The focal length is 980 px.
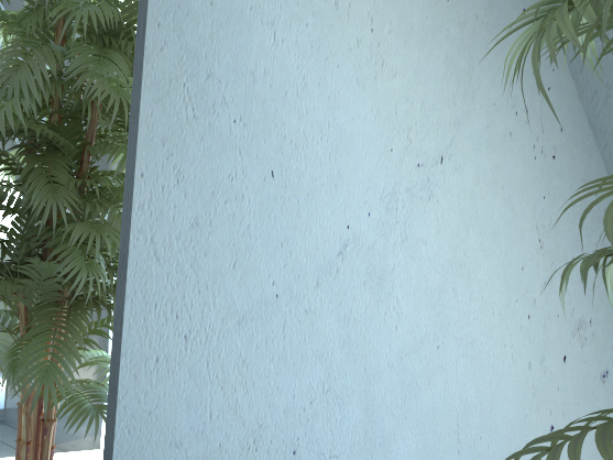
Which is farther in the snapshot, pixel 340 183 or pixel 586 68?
pixel 586 68

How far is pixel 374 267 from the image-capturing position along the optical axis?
1973mm

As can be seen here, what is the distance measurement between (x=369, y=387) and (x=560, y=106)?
34.5 inches

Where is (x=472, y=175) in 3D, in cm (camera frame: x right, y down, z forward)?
(37, -12, 216)

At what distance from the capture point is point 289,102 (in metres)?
1.82

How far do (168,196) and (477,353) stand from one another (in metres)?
0.87

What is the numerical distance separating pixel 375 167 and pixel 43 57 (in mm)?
728

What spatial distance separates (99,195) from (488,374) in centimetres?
103

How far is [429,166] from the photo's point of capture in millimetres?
2069

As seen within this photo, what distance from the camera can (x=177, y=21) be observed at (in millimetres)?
1659

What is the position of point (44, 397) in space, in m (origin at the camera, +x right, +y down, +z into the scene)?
(-0.41, 0.26, 1.54)

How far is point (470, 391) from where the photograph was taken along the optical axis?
85.3 inches

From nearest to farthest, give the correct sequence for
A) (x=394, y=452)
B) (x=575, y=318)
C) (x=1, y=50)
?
(x=1, y=50)
(x=394, y=452)
(x=575, y=318)

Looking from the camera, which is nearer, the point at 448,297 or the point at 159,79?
the point at 159,79

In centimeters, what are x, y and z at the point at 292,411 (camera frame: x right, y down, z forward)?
(-3, 34, 185)

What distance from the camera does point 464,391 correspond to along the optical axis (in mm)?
2154

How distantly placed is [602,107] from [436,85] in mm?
535

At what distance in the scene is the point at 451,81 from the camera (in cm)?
211

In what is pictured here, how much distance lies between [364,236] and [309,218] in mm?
148

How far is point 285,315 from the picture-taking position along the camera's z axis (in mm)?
1830

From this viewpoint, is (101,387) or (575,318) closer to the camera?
(101,387)

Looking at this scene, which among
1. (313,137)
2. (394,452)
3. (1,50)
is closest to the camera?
(1,50)

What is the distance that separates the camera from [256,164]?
5.83 feet
